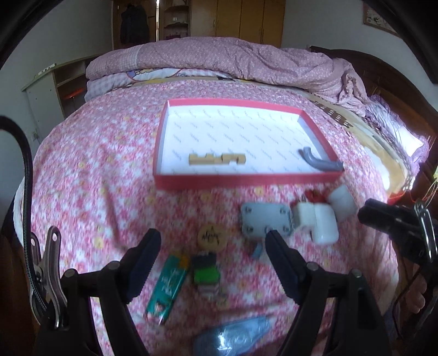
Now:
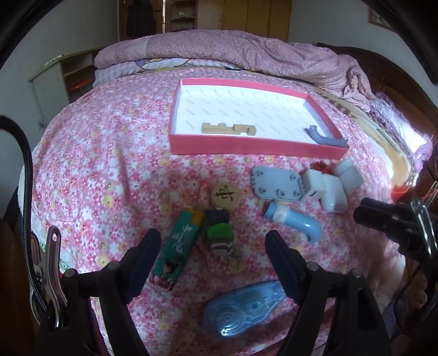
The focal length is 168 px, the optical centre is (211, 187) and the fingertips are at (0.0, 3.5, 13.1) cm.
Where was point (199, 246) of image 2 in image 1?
[187, 287]
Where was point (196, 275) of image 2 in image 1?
[186, 311]
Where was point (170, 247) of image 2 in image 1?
[160, 289]
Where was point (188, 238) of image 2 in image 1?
[176, 282]
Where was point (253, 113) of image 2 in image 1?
[244, 136]
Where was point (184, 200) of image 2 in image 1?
[171, 241]
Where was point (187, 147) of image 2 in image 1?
[173, 184]
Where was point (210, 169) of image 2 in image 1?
[198, 206]
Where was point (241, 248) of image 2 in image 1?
[228, 287]
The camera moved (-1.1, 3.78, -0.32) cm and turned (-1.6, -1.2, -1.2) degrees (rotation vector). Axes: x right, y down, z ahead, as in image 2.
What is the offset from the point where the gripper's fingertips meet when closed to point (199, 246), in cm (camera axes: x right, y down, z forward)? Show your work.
Same point in image 1: (187, 287)
Lens distortion: too large to triangulate
Estimated depth ≈ 14.9 cm
Right of the camera ≈ -1.2 cm
Down from the camera ≈ 5.5 cm
From the fingertips = (right, down, depth) - fingertips = (-1.2, 5.5, 14.9) - (0.0, 3.5, 13.1) = (-1.2, 2.0, 1.8) cm
Between the fingers? no
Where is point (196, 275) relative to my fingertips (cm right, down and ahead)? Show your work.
Same point in image 1: (186, 311)
Lens distortion: too large to triangulate
Estimated depth ≈ 13.6 cm
Right of the camera ≈ -1.4 cm
Down from the camera ≈ 7.9 cm
From the fingertips = (right, down, depth) - fingertips = (-1.4, 7.9, 13.6) - (0.0, 3.5, 13.1) = (-1.4, 4.4, 0.5) cm
Between the fingers? no
